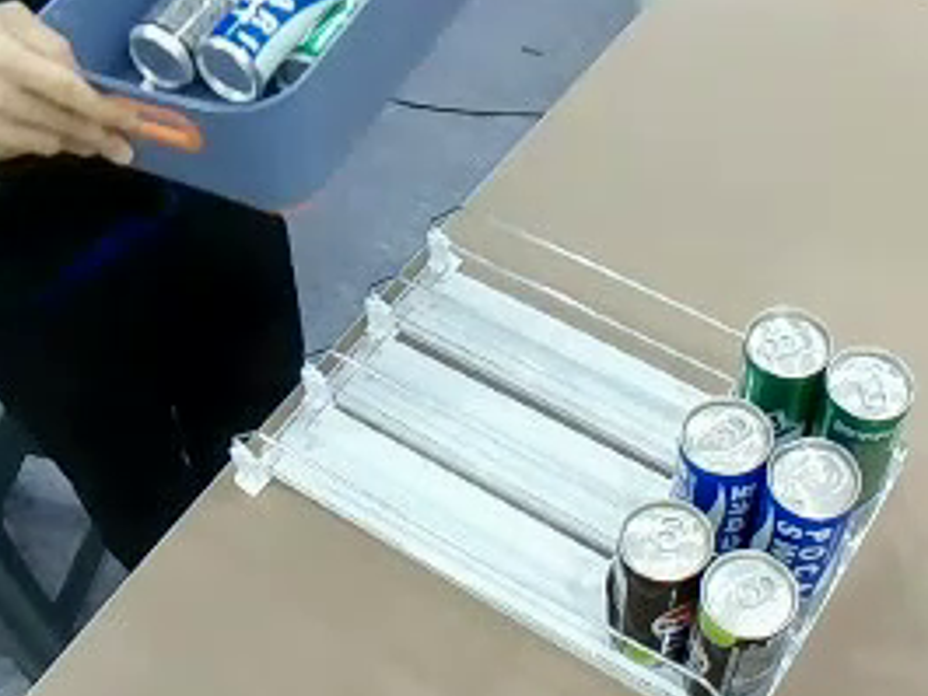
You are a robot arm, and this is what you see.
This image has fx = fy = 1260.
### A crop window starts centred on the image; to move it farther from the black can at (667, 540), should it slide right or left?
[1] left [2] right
1

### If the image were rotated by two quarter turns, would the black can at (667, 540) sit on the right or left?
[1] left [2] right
1

